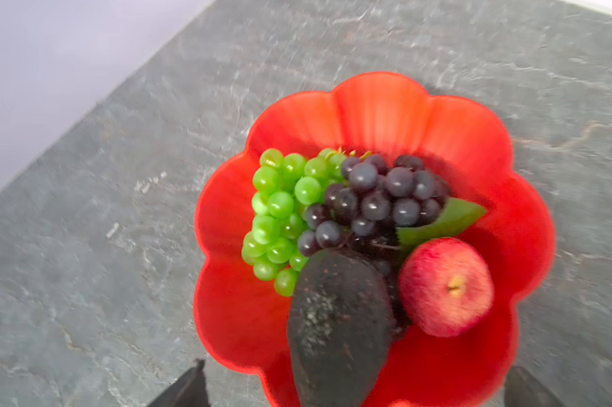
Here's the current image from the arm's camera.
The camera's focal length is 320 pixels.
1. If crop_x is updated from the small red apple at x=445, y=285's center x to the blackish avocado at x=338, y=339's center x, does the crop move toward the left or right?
Left.
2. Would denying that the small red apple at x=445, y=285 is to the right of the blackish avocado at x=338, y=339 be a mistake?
Yes.
